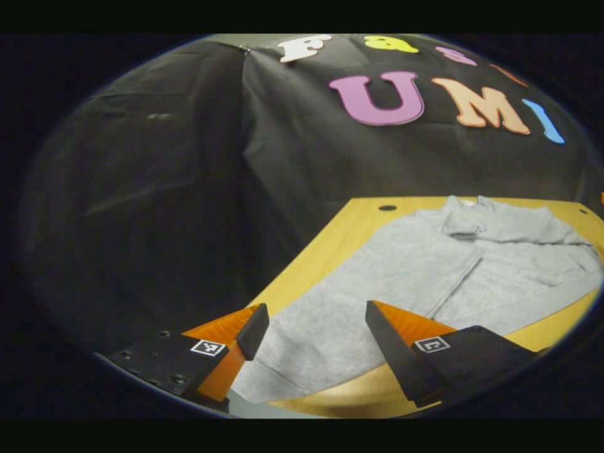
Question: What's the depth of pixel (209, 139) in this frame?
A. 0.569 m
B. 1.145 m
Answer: A

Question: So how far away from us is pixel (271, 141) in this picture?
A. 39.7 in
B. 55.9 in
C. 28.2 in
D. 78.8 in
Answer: C

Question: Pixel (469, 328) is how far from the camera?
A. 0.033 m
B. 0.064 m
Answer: B

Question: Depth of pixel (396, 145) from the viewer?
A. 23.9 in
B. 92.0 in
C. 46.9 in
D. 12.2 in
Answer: A

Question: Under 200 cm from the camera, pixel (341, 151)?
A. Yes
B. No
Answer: A

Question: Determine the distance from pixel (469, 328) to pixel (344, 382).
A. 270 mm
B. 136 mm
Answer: B

